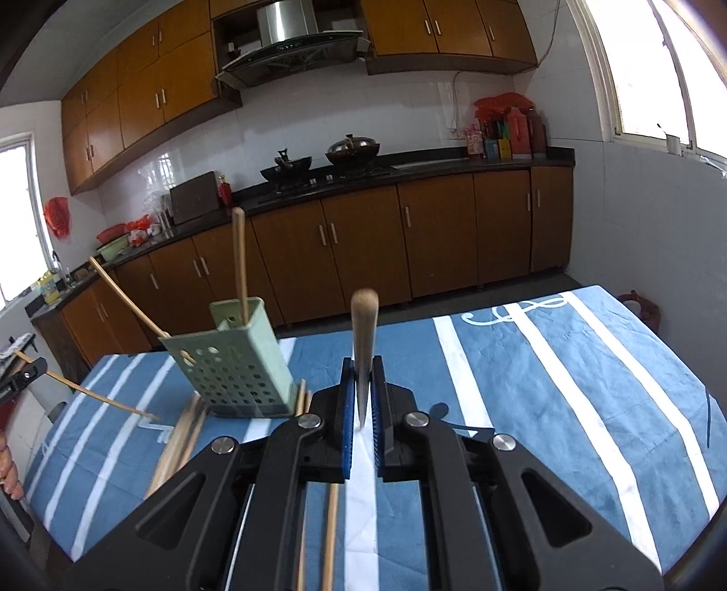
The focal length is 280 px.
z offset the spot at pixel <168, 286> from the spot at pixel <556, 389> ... 118 cm.
